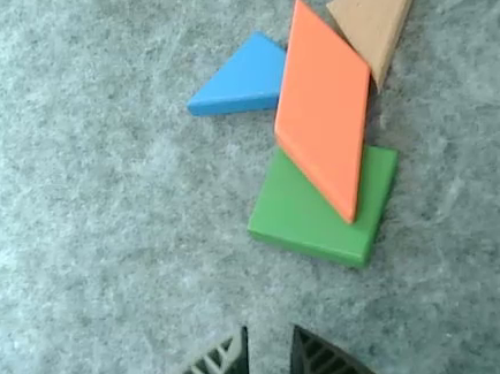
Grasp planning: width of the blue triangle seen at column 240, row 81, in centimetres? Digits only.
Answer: 2.6
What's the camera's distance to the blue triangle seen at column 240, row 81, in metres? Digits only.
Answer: 0.150
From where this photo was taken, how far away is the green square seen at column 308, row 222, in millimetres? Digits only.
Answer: 136
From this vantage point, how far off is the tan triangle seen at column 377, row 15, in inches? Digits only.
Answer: 6.0
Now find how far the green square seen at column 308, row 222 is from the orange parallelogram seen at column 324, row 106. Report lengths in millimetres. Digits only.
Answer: 32
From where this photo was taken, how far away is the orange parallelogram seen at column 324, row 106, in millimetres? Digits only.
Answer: 141
